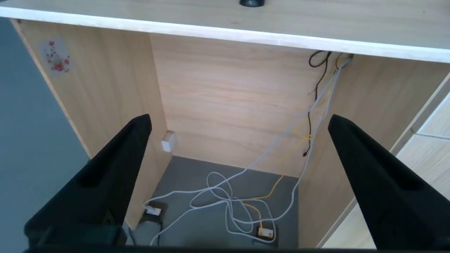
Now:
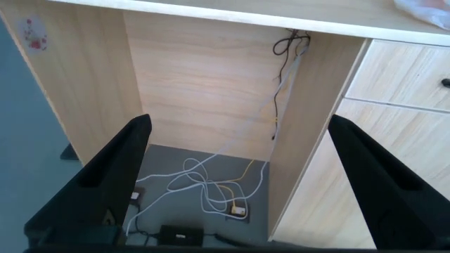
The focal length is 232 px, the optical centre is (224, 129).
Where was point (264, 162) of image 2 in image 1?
[296, 180]
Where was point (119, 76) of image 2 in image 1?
[143, 91]
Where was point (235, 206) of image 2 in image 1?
[262, 227]
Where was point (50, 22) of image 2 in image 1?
[74, 41]
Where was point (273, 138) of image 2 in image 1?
[304, 154]
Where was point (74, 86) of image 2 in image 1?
[98, 106]
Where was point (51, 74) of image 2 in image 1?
[74, 96]
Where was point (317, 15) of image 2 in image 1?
[392, 35]
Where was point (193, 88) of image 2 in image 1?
[219, 101]
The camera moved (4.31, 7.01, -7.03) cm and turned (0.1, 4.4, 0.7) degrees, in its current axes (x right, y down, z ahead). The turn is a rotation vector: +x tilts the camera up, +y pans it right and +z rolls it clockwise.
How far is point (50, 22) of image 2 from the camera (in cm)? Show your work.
In image 1: (74, 41)
Lens distortion: small
With the camera's turn undone = (74, 41) rotated by (-0.1, -4.4, -0.7) degrees = (46, 39)
Parallax in y = 39 - 22 = 17 px
Pixels from centre = 39 - 129 = -90 px
Depth = (focal length * move down - pixels from centre * move ahead) / parallax = (232 * 7.01 - (-90) * (-7.03)) / 17 = (1626.32 - 632.7) / 17 = 993.62 / 17 = 58.4 cm
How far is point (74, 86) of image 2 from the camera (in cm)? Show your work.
In image 1: (98, 106)
Lens distortion: small
With the camera's turn undone = (98, 106) rotated by (-0.1, -4.4, -0.7) degrees = (74, 107)
Parallax in y = 107 - 86 = 21 px
Pixels from centre = 107 - 129 = -22 px
Depth = (focal length * move down - pixels from centre * move ahead) / parallax = (232 * 7.01 - (-22) * (-7.03)) / 21 = (1626.32 - 154.66) / 21 = 1471.66 / 21 = 70.1 cm
